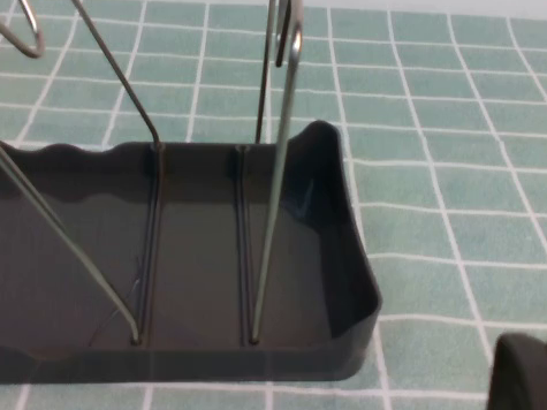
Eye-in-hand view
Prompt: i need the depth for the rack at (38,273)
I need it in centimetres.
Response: About 34.9 cm from the camera.

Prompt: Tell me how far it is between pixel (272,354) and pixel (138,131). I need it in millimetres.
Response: They're about 201 mm apart.

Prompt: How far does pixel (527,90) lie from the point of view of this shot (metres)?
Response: Approximately 0.521 m.

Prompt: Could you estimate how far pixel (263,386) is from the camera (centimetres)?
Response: Its depth is about 31.4 cm.

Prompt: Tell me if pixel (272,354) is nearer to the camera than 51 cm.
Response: Yes.

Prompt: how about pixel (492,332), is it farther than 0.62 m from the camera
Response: No.

